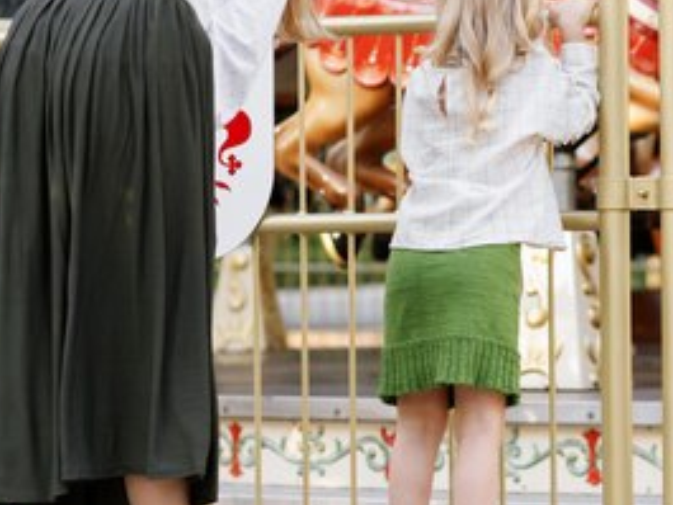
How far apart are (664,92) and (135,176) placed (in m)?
1.89

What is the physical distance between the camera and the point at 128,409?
10.4m

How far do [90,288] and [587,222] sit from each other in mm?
2026

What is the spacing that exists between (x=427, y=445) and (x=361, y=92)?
8039mm

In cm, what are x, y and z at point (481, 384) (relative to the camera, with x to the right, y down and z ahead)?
(28, 26, 1142)

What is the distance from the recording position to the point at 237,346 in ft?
82.2

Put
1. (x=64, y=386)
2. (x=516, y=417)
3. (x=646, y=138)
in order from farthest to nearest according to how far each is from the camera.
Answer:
(x=646, y=138) > (x=516, y=417) > (x=64, y=386)

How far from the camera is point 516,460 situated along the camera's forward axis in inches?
637

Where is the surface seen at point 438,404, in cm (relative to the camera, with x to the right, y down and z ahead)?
(20, 30, 1163)

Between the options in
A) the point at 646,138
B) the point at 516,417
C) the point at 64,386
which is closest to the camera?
the point at 64,386

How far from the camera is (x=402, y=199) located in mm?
11970

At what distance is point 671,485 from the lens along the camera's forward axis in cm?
1195

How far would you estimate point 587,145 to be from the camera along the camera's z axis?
1993 centimetres

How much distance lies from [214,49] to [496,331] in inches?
41.4

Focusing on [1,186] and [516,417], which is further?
[516,417]

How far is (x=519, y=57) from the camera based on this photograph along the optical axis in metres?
11.5

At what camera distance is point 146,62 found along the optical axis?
1047 centimetres

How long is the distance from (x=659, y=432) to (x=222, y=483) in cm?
132

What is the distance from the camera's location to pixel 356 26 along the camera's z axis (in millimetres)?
12603

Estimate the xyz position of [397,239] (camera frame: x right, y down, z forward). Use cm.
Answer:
(12, -3, 1163)

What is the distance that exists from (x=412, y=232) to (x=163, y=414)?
3.95 feet

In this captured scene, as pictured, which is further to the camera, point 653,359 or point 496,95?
point 653,359

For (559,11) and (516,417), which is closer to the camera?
(559,11)
